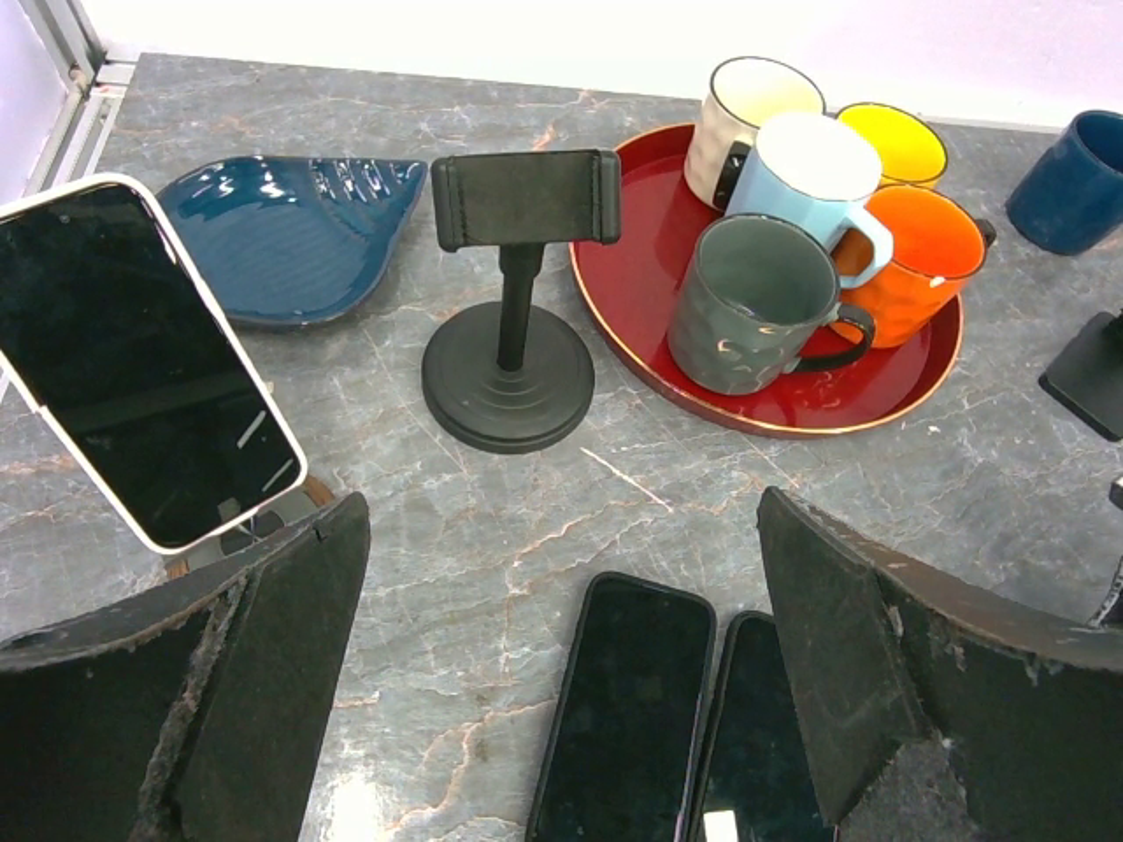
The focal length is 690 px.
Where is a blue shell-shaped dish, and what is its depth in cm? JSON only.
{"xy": [290, 237], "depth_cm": 47.6}
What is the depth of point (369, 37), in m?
0.602
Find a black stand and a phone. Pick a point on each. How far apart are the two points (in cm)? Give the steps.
Black stand: at (504, 367), depth ≈ 43.5 cm
Phone: at (123, 351), depth ≈ 26.9 cm
Offset in the image plane ≈ 13.5 cm
Depth offset = 43.5 - 26.9 = 16.6 cm
Distance = √(offset in the image plane² + depth offset²) = √(13.5² + 16.6²) = 21.4 cm
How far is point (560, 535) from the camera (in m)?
0.409
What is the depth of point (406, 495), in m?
0.408
